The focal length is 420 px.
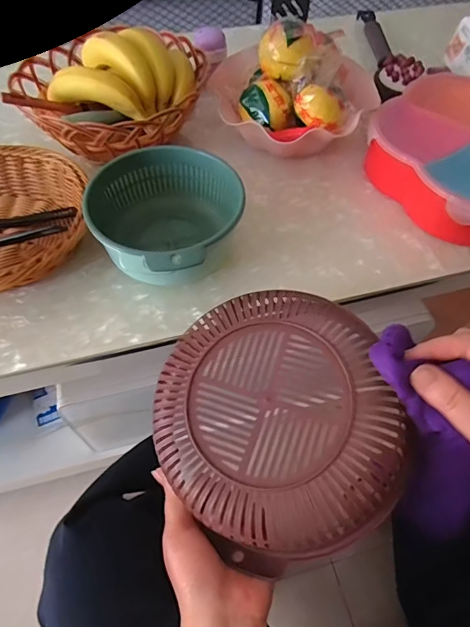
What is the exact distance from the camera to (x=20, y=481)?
0.736m

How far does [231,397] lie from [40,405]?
0.558 meters

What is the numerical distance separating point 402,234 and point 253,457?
361mm

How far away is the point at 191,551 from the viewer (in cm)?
31.0

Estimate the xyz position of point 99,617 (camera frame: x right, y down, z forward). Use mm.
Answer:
(-93, 209, 291)

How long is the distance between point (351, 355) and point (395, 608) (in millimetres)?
586

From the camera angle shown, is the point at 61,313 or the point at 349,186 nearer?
the point at 61,313

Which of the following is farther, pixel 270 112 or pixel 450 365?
pixel 270 112

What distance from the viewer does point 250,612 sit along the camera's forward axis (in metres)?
0.291

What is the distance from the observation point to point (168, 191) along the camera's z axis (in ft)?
1.629

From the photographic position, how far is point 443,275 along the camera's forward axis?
1.601 feet

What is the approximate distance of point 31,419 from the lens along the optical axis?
72.6 centimetres

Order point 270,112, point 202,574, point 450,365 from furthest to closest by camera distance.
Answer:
point 270,112 → point 202,574 → point 450,365

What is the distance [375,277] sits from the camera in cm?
48.3

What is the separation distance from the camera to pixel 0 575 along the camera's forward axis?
0.718 metres

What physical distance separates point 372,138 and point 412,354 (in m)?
0.354

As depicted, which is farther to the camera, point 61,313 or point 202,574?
point 61,313

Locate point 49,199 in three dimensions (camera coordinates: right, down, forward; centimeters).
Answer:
(-22.6, -13.9, 51.4)

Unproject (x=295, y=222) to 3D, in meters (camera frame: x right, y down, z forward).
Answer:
(0.077, -0.115, 0.531)

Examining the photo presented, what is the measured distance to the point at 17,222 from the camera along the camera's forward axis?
0.494 meters

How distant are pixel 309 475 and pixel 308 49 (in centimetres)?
49.8

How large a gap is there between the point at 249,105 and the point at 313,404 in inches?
16.56

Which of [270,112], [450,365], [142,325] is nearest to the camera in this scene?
[450,365]
